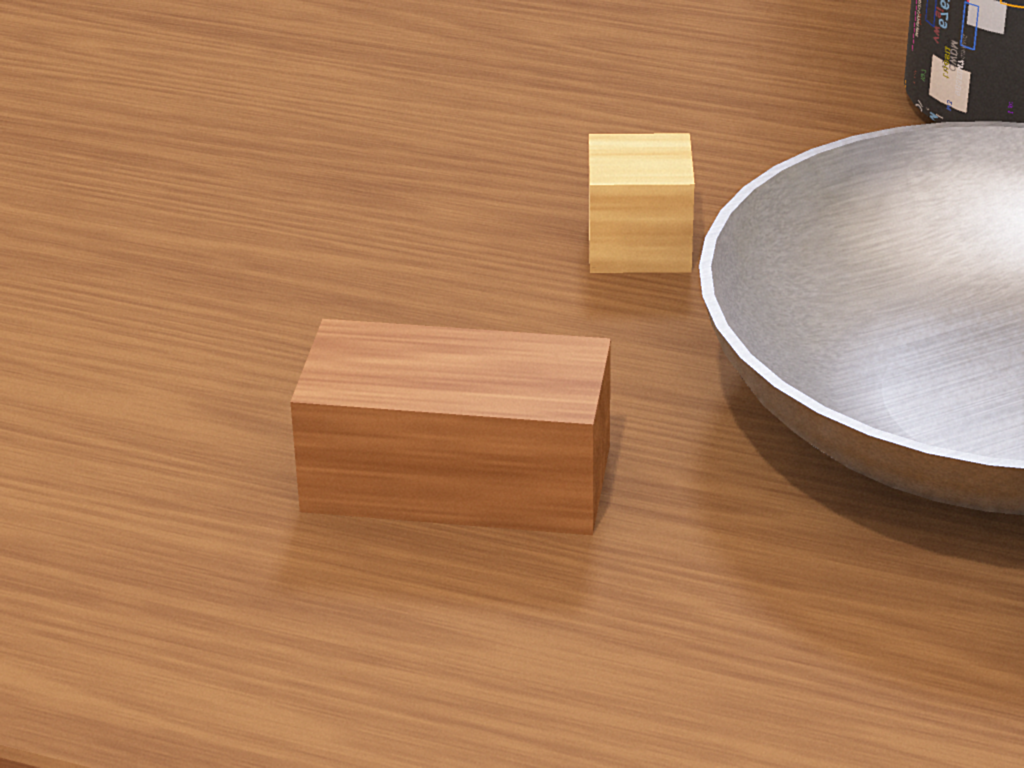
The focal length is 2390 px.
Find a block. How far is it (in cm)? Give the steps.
Pixel: (640, 203)
Opposite edges: (641, 134), (641, 272)
Apparent size = 272 − 134 = 138 px
True size ≈ 4.2 cm
Distance from the camera = focal length × true size ÷ apparent size = 2390 × 4.2 ÷ 138 = 72.7 cm
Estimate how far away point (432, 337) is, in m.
0.63
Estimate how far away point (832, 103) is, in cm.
80.1
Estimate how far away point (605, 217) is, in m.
0.70
